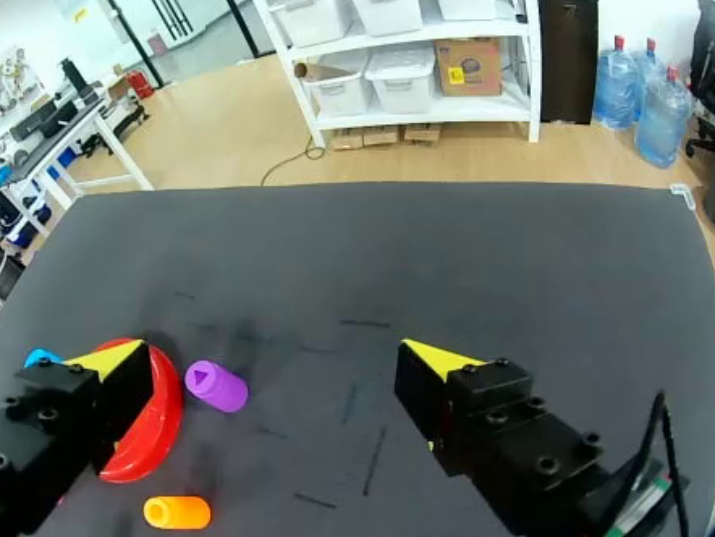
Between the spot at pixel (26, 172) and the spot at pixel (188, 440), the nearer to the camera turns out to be the spot at pixel (188, 440).
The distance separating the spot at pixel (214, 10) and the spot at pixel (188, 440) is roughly three hundred ninety-six centimetres.
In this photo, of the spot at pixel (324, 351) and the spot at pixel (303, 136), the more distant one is the spot at pixel (303, 136).
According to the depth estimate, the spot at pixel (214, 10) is two hundred sixty-four centimetres from the camera.
